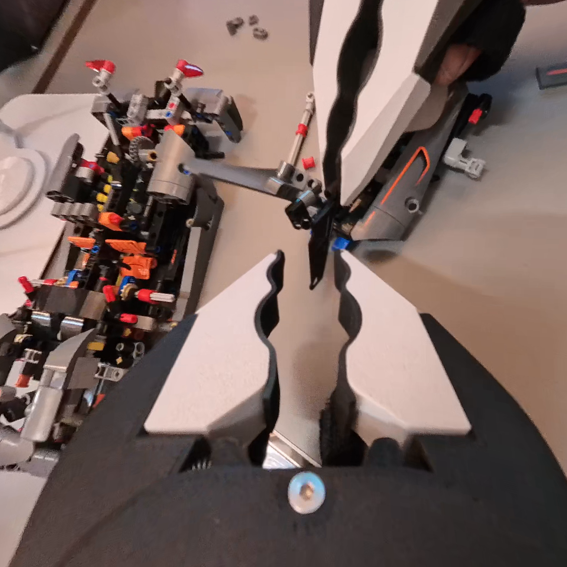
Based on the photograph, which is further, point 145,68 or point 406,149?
point 145,68

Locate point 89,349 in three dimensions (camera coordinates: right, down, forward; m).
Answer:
(-0.102, 0.035, 0.170)

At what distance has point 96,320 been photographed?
0.603 feet

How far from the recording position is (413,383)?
0.227ft

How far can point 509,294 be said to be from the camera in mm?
152

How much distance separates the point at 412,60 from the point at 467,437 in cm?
12.9

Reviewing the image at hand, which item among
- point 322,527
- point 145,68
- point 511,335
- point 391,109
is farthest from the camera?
point 145,68

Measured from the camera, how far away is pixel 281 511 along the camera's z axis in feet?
0.154

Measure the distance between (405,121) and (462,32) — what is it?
3.5cm

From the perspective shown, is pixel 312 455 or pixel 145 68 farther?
pixel 145 68

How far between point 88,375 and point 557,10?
0.379 meters

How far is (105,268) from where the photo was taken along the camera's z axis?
0.640ft

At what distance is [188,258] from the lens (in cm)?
20.8

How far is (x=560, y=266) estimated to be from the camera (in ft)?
0.487

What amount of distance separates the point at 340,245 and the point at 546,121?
151 millimetres

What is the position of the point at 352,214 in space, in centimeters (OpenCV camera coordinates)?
(4.2, -4.0, 17.1)

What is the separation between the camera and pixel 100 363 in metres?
0.188

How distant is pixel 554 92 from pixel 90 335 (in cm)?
31.3

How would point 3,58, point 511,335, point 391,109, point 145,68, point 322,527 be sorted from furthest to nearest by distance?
point 3,58, point 145,68, point 511,335, point 391,109, point 322,527

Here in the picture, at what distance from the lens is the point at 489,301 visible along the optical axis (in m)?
0.155

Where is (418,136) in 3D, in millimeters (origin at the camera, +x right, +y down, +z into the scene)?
(77, -82, 161)

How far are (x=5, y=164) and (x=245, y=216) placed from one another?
0.255 meters

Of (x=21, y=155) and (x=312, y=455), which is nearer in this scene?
(x=312, y=455)
